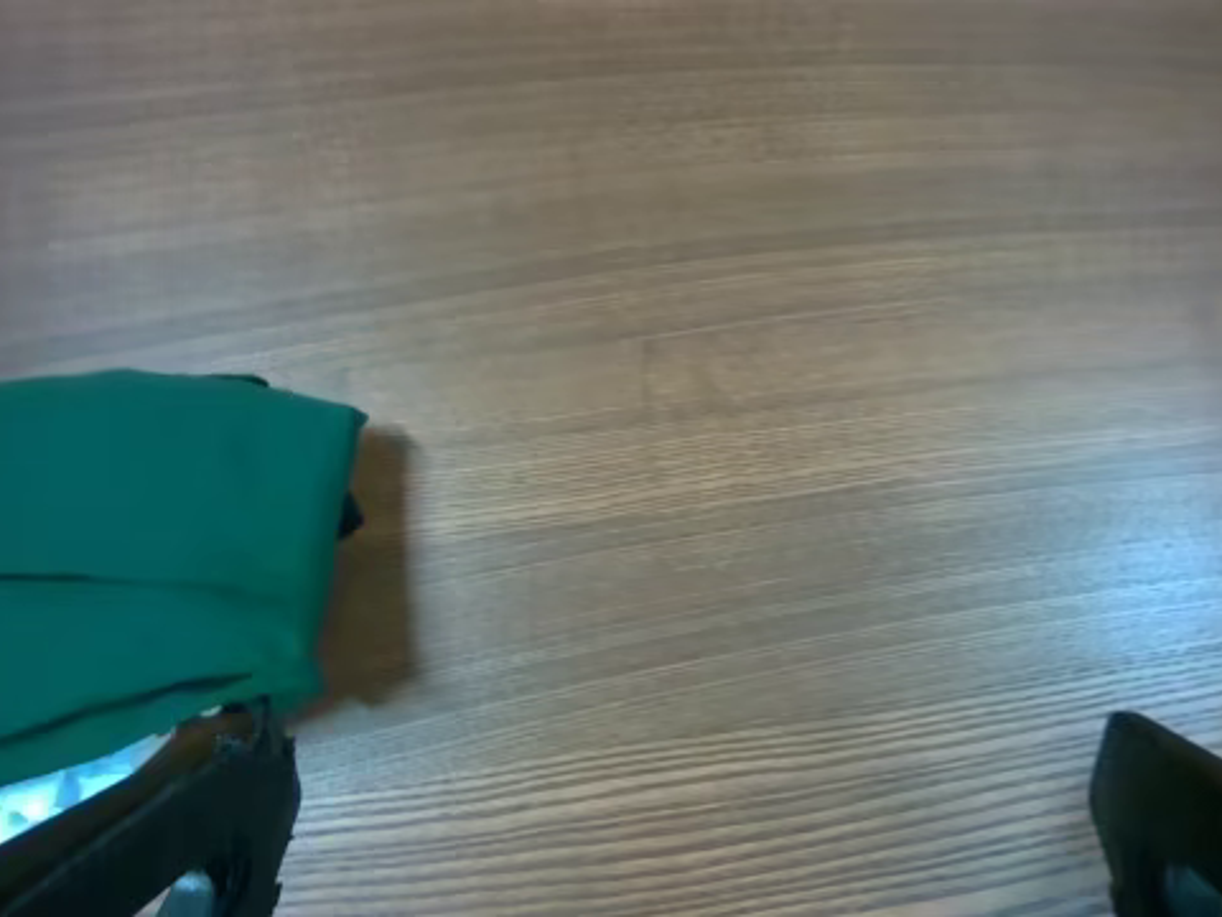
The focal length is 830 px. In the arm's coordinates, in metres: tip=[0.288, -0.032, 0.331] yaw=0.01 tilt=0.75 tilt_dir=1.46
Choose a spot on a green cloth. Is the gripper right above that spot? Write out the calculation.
Green cloth: pixel (115, 500)
Where the gripper would land: (617, 714)
Offset right in the picture ≈ -0.210 m
Offset up in the picture ≈ 0.082 m
Picture right, in the arm's axes = (cos(yaw), sin(yaw)) = (cos(0.01), sin(0.01)) = (1.000, 0.010)
Picture up, in the arm's axes = (-sin(yaw), cos(yaw)) = (-0.010, 1.000)
Move = offset right · picture right + offset up · picture up = -0.210 · (1.000, 0.010) + 0.082 · (-0.010, 1.000) = (-0.211, 0.080) m
New position = tip + move = (0.288, -0.032) + (-0.211, 0.080) = (0.077, 0.048) m
Distance to move = √((-0.211)² + 0.080²) = 0.226 m
Lined up (within 0.02 m)? 0.226 ≥ 0.02, so no
